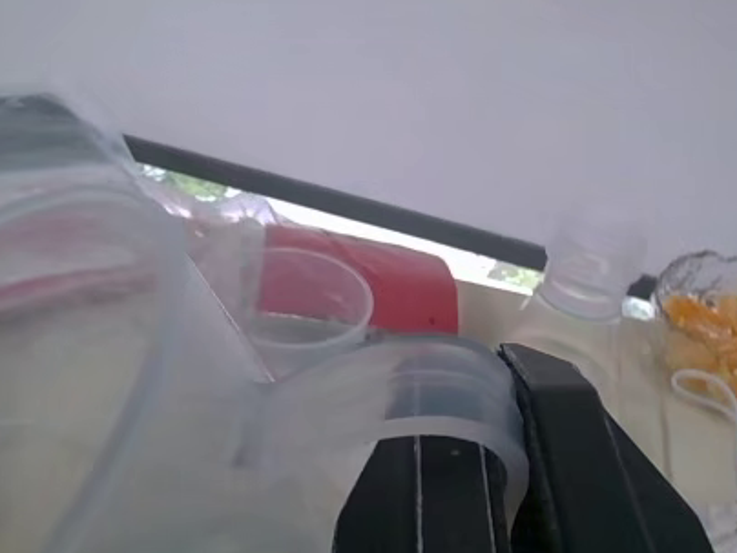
Which has the larger distance to the camera, the surface at (708,435) or the surface at (429,345)? Answer: the surface at (708,435)
Would the surface at (431,344) be more than 40 millimetres from the camera in this shot? (Y/N) Answer: Y
Depth to the surface at (528,469), please. Measure in mm. Roughly is fine. Answer: 70 millimetres
Where along the depth axis is the surface at (95,156), counting from the camera (mm)? Roughly is fine. Answer: 612 millimetres
Find out if the surface at (646,462) is farther than 150 millimetres from the camera
(Y/N) Answer: N
Is the surface at (444,365) less than 200 millimetres from the camera? (Y/N) Answer: Y
Could you tell me how far apart the surface at (95,156) and the surface at (646,462) really are (mm)? Roughly is fine. Answer: 614 millimetres
Calculate the distance from the surface at (528,469) to the surface at (431,344). Measure in mm. Roughly is fine. Answer: 21 millimetres
